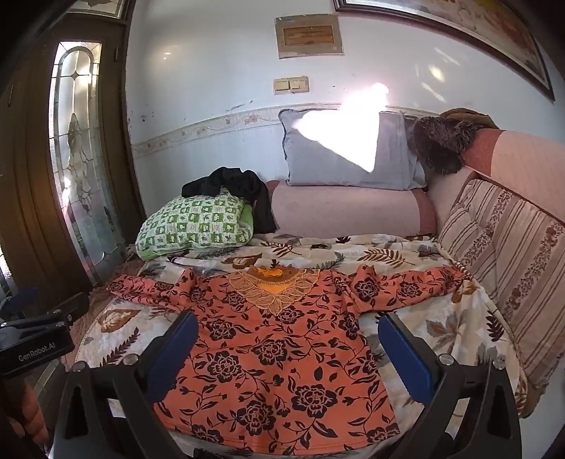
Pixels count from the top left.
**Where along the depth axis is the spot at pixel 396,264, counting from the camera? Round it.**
66 cm or so.

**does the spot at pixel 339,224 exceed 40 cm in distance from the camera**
Yep

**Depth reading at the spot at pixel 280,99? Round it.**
Depth: 89 cm.

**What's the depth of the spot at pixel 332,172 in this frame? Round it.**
About 89 cm from the camera.

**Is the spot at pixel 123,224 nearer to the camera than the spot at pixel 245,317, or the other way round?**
The nearer one is the spot at pixel 245,317.

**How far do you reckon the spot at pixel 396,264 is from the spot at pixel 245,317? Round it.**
I get 51 cm.

